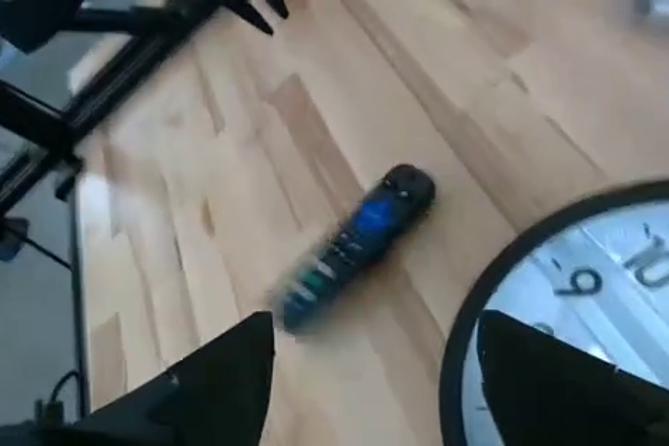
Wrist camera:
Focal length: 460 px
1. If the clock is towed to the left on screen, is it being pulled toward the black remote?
yes
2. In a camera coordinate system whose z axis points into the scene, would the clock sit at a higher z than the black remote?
no
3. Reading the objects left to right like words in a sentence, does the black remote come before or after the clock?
before
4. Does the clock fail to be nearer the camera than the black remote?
no
